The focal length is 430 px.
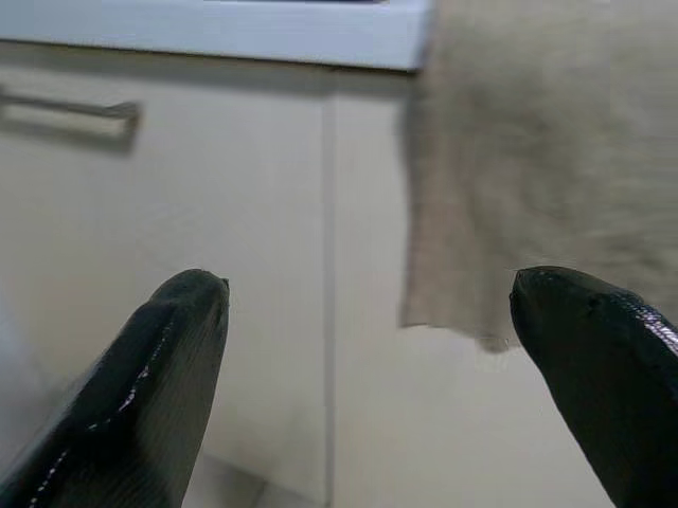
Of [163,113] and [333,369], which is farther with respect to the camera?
[333,369]

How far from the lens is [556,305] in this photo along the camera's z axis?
8.5 centimetres

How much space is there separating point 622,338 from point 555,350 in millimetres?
20

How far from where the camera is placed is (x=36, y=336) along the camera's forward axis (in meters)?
0.806

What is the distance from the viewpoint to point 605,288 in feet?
0.256

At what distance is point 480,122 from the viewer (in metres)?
0.272

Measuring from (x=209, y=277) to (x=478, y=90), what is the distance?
0.761 ft

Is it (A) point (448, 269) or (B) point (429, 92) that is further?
(A) point (448, 269)

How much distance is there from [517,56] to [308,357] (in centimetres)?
37.6

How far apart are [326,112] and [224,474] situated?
76.8cm

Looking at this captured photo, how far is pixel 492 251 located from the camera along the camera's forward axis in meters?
0.319

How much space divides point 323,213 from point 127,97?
21.5cm

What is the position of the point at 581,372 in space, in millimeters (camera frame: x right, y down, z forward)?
(44, 23, 77)

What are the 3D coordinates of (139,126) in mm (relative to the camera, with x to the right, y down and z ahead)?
(-195, -119, 413)

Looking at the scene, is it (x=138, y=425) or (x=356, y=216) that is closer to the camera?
(x=138, y=425)

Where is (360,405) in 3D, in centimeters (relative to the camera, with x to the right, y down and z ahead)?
(2.6, 19.2, 51.8)

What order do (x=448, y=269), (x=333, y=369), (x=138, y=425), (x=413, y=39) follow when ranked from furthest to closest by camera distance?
(x=333, y=369) > (x=448, y=269) > (x=413, y=39) > (x=138, y=425)

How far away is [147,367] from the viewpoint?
0.062 metres

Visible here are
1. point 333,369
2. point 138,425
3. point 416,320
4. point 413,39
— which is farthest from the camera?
point 333,369

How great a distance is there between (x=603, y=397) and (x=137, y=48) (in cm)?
41.1

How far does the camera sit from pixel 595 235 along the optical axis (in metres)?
0.278

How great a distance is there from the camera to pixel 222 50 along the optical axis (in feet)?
1.082

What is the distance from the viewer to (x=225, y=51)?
33.0cm
